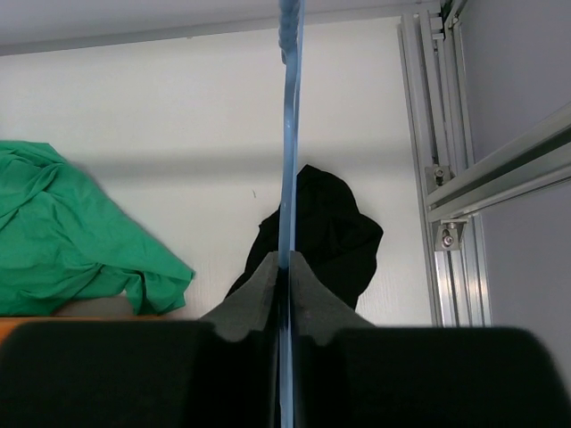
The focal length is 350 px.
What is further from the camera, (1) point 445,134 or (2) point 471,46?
(2) point 471,46

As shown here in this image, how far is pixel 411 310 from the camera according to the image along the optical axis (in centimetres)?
50.6

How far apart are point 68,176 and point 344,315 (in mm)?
605

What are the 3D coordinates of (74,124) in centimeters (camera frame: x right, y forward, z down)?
(-37.3, 60.6, -16.5)

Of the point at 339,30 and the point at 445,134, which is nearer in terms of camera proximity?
the point at 445,134

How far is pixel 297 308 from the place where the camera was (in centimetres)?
8.6

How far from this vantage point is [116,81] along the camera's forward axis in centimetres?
60.9

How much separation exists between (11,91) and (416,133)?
0.713 metres

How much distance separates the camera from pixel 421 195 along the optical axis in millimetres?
519

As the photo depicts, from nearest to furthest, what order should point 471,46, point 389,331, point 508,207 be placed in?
1. point 389,331
2. point 508,207
3. point 471,46

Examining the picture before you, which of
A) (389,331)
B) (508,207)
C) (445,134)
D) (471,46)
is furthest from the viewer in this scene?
(471,46)

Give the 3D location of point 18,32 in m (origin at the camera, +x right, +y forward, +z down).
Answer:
(-0.476, 0.613, -0.330)

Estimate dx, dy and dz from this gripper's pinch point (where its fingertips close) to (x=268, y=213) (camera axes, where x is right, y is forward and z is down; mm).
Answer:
(-26, 399, -25)

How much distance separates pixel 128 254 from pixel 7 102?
0.392m

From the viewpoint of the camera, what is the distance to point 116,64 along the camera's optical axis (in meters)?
0.614

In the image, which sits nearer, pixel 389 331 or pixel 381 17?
pixel 389 331

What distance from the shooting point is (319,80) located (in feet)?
1.874

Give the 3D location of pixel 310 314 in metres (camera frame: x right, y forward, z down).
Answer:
(0.006, 0.081, 0.022)

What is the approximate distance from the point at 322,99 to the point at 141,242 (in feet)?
1.198

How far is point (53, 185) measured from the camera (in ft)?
1.793

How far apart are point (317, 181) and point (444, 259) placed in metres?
0.212

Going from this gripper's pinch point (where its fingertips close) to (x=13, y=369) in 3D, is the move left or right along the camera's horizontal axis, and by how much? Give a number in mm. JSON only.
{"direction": "left", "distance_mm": 24}

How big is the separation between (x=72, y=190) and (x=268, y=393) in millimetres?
584

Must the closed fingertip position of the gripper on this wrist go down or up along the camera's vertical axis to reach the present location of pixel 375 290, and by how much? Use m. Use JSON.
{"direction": "down", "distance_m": 0.089}

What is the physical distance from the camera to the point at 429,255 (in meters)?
0.501

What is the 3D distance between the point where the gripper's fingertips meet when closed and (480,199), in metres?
0.262

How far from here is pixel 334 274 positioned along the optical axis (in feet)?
1.600
